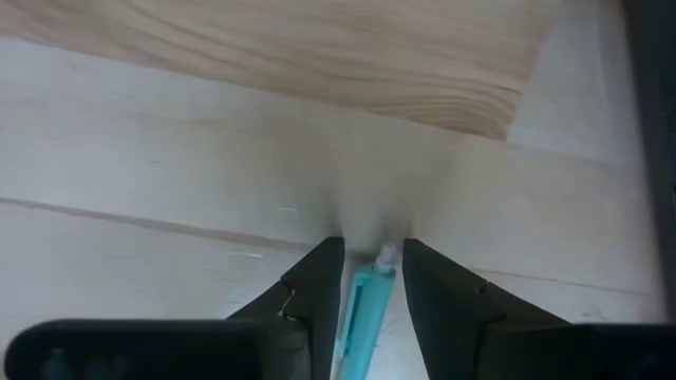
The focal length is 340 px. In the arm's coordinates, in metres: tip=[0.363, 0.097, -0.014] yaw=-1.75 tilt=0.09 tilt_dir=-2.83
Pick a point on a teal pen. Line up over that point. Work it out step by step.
Teal pen: at (374, 276)
Spot straight below the gripper: (371, 250)
Error right in the image ≈ 0.001 m
Error up in the image ≈ -0.008 m
Image right, in the arm's axes = (cos(yaw), sin(yaw)) = (cos(-1.75), sin(-1.75)) = (-0.178, -0.984)
Image up, in the arm's axes = (-sin(yaw), cos(yaw)) = (0.984, -0.178)
Move = error right · image right + error up · image up = 0.001 · (-0.178, -0.984) + (-0.008) · (0.984, -0.178) = (-0.008, 0.000) m
New position = tip + move = (0.363, 0.097) + (-0.008, 0.000) = (0.355, 0.097) m
Distance to move = √((-0.008)² + 0.000²) = 0.008 m
Lined up before moving (within 0.02 m)? 0.008 < 0.02, so yes
